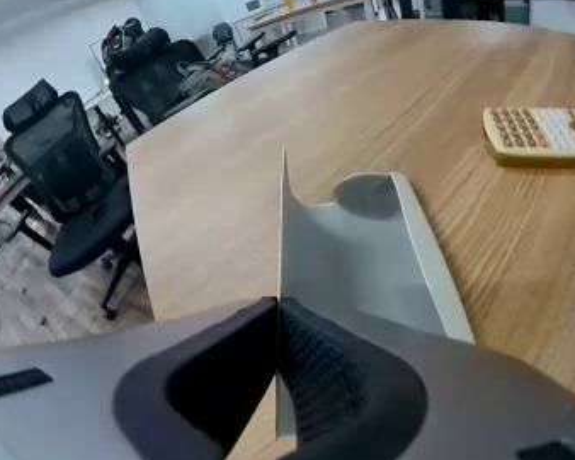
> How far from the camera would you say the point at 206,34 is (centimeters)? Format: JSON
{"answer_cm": 411.7}
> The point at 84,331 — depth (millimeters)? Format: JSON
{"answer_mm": 1259}
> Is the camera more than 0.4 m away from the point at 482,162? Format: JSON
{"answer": false}
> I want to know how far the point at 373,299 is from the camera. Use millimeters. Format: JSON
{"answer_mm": 156}
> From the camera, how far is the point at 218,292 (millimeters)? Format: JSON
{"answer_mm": 198}
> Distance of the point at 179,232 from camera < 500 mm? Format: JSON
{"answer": true}
